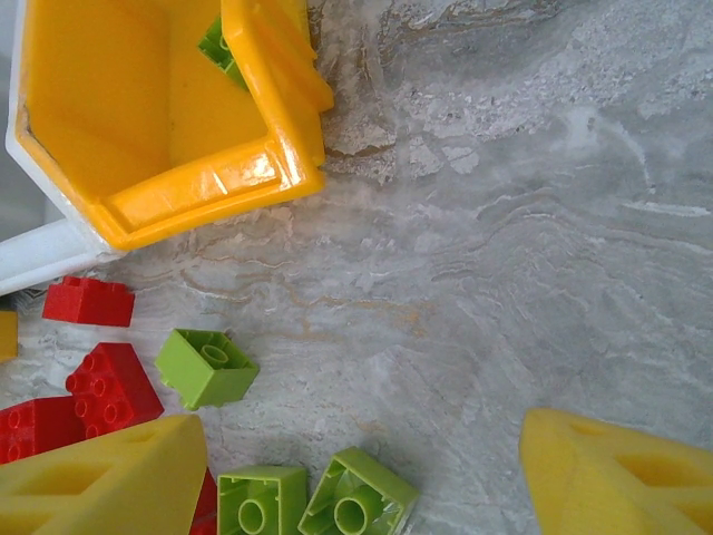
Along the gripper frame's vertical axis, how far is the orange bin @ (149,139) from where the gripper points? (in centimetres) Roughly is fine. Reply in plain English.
The up/down offset of the orange bin @ (149,139) from the tool axis, in the gripper's frame, is 3cm up.
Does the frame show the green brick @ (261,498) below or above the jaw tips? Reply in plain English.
In the frame, the green brick @ (261,498) is below the jaw tips.
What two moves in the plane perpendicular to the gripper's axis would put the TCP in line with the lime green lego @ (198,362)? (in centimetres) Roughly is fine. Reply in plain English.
The gripper should go 7cm to the left and 4cm down.
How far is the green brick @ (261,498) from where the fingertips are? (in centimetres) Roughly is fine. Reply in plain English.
Around 11cm, I'd say.
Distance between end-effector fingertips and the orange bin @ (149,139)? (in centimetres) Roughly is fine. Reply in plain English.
The orange bin @ (149,139) is 22cm away.
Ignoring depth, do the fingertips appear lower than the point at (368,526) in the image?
No.
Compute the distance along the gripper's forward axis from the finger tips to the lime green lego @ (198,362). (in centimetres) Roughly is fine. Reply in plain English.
Looks like 8cm.
